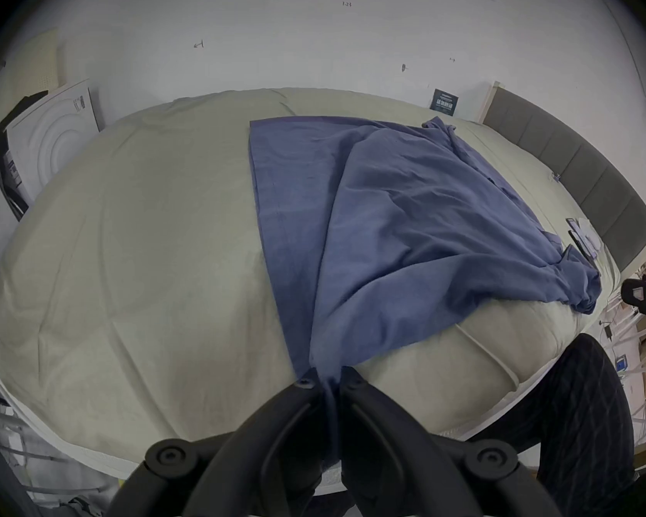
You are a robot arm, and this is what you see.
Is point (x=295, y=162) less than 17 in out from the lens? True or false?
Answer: True.
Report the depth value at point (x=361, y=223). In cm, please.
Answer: 19.4 cm.
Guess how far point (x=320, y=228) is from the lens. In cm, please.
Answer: 19.8 cm.
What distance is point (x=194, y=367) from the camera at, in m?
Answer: 0.119 m.
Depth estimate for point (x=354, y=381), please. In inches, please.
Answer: 3.4 in.
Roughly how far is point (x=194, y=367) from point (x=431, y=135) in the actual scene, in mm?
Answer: 576 mm.
